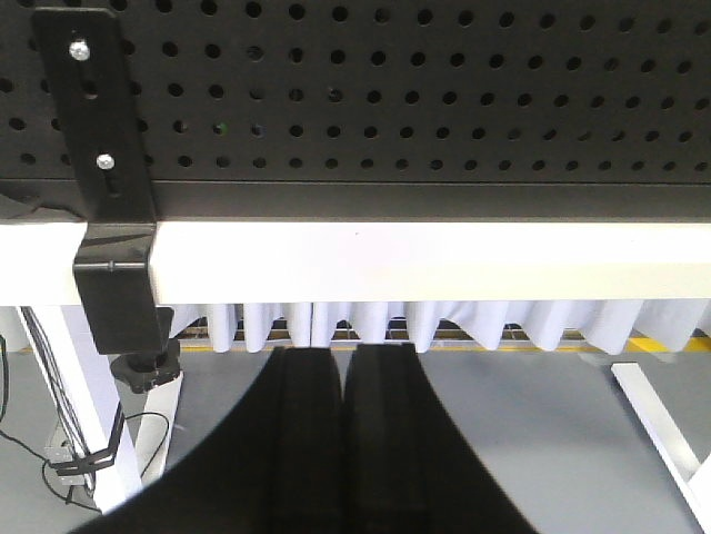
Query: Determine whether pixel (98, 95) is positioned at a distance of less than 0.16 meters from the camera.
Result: No.
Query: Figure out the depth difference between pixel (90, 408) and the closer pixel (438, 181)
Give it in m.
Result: 0.458
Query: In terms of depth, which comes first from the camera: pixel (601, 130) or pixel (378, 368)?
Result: pixel (378, 368)
